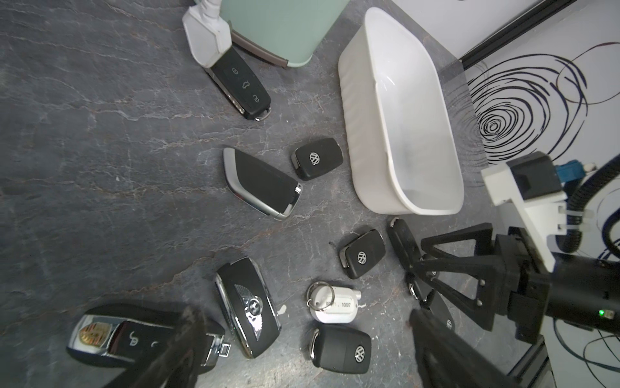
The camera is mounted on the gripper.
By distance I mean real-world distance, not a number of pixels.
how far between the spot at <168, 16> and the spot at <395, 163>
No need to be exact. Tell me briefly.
That's roughly 31 cm.
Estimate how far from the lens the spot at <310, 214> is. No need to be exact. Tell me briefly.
About 23 cm.
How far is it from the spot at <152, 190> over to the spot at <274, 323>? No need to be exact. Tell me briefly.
approx 13 cm
